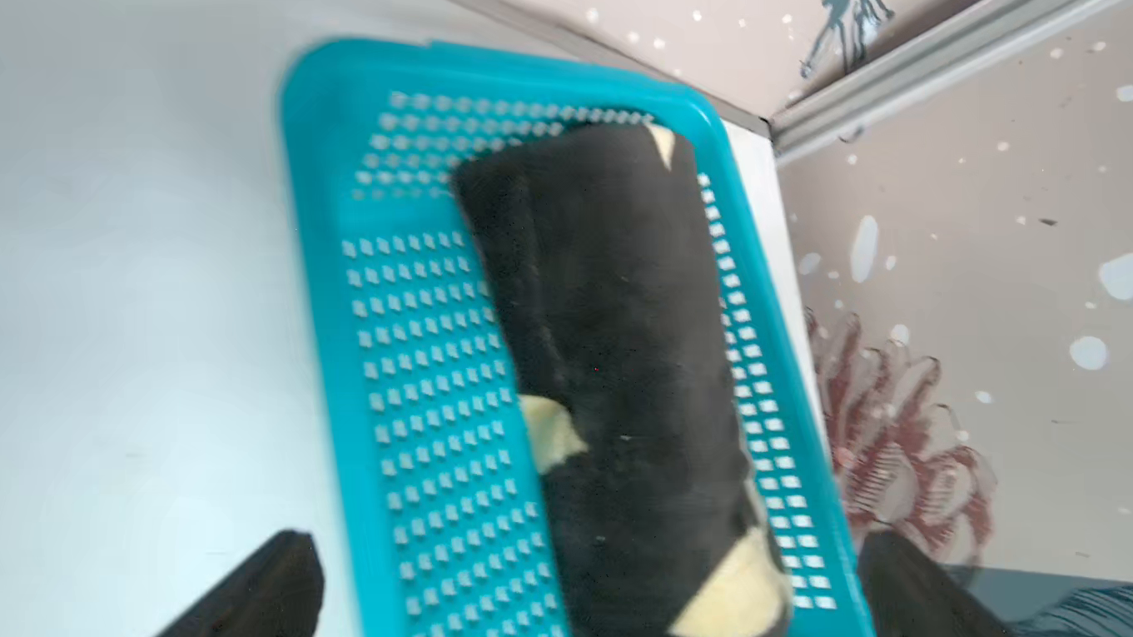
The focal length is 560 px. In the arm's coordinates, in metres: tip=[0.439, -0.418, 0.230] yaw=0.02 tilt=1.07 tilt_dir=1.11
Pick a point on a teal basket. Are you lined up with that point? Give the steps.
Teal basket: at (430, 407)
Going straight down, the gripper lands at: (288, 530)
Error right in the picture ≈ 0.057 m
Error up in the picture ≈ 0.054 m
Picture right, in the arm's axes = (cos(yaw), sin(yaw)) = (cos(0.02), sin(0.02)) = (1.000, 0.020)
Picture up, in the arm's axes = (-sin(yaw), cos(yaw)) = (-0.020, 1.000)
Move = error right * picture right + error up * picture up = 0.057 * (1.000, 0.020) + 0.054 * (-0.020, 1.000) = (0.056, 0.055) m
Target = tip + move = (0.439, -0.418) + (0.056, 0.055) = (0.495, -0.363) m
Length of the move = sqrt(0.056^2 + 0.055^2) = 0.078 m
Lined up (within 0.02 m)? 0.078 >= 0.02, so no
